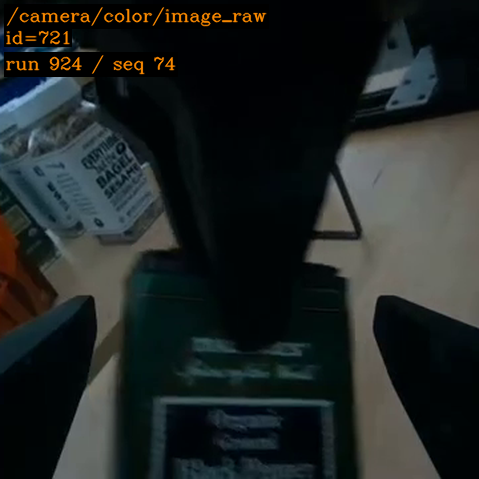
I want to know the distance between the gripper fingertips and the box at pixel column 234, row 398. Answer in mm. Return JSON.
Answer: {"value_mm": 19}
